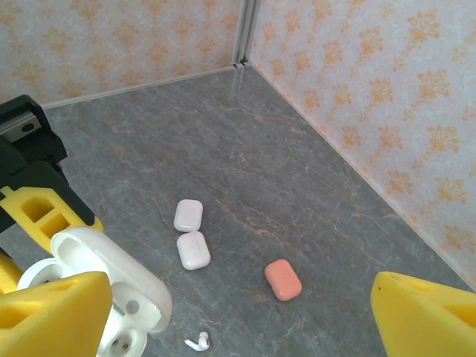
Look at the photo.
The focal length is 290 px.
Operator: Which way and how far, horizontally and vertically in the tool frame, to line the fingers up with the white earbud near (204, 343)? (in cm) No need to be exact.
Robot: It's 5 cm to the left and 29 cm down in the gripper's frame.
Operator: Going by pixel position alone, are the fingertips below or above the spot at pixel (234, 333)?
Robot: The fingertips appear above the spot at pixel (234, 333) in the picture.
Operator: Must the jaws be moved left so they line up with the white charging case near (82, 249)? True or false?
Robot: true
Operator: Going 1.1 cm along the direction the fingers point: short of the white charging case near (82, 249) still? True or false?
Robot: true
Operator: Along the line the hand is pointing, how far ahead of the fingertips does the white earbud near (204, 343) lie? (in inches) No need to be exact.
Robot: About 7 in.
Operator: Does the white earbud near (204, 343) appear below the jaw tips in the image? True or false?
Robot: True.
